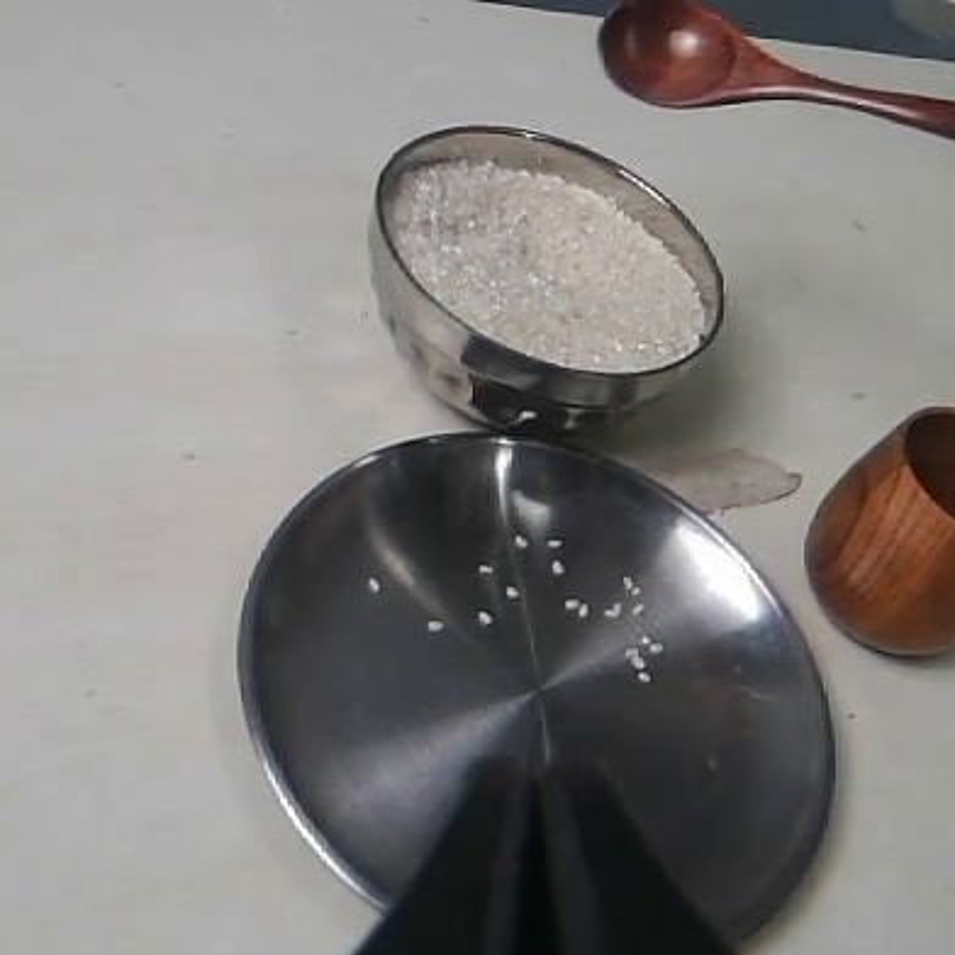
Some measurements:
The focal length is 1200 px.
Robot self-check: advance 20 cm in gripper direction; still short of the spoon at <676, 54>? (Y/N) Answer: Y
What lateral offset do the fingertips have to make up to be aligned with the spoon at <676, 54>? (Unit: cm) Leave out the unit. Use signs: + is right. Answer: 4.7
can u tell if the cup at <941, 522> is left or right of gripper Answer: right
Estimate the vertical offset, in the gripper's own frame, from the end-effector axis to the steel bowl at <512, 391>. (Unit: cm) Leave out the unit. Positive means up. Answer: -3.0
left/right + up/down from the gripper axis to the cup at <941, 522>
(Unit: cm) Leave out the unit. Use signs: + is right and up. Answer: [14.5, -7.3]
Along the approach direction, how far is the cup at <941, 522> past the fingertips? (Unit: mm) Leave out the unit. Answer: 294
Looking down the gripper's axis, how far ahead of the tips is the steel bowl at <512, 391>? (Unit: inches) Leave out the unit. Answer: 12.3
